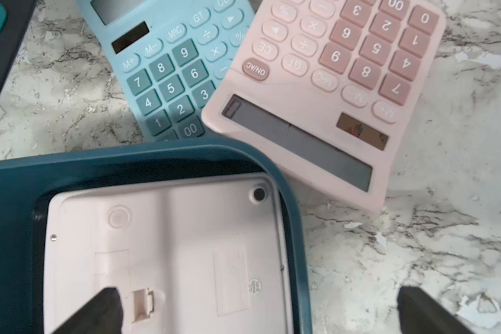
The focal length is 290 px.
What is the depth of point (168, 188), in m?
0.170
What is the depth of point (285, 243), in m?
0.190
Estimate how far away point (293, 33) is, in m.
0.190
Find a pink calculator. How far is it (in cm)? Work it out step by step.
Pixel: (318, 92)
Edges: (249, 29), (410, 116)
Apparent size = √((410 - 249)² + (116 - 29)²) = 183 px
Physical size ≈ 11.7 cm
Depth = focal length · physical size / apparent size = 290 · 11.7 / 183 = 18.5 cm
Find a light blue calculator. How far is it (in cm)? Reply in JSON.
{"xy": [165, 6], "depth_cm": 21.6}
